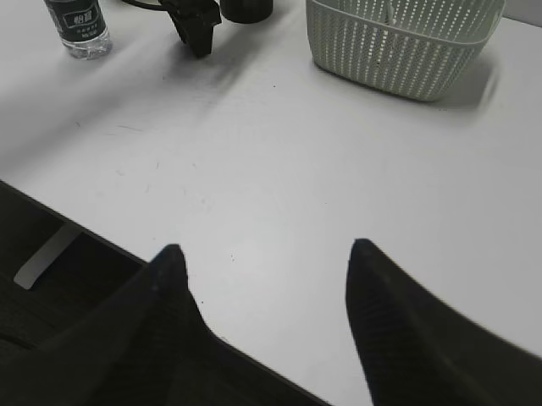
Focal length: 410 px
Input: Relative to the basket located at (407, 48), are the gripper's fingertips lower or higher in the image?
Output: Lower.
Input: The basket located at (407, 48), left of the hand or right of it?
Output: Right.
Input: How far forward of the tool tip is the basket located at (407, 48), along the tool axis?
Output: 353 mm.
